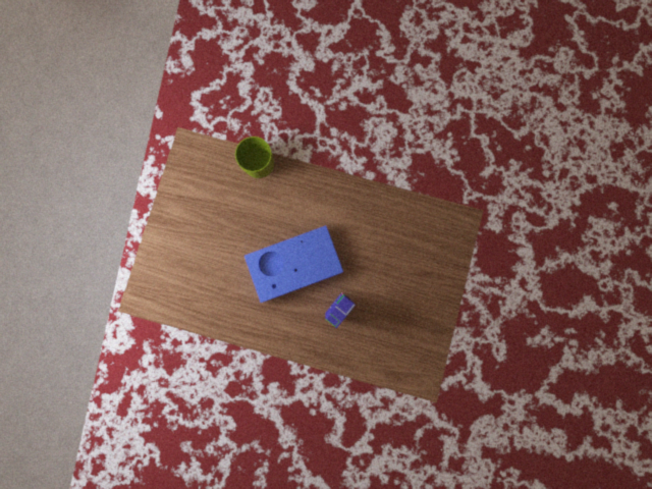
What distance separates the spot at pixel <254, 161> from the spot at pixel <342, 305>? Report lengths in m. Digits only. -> 0.298
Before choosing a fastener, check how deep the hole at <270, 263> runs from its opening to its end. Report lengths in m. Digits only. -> 0.010
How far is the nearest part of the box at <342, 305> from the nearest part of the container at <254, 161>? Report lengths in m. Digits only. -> 0.244
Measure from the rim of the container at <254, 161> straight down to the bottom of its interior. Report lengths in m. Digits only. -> 0.042
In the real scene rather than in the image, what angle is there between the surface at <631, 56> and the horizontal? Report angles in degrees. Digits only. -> 0
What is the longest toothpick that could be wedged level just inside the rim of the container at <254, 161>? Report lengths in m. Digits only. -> 0.057
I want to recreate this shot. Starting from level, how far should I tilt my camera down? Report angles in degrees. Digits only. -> 86
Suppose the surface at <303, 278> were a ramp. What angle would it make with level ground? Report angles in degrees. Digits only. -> 0
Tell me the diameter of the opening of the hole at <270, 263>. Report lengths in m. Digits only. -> 0.042
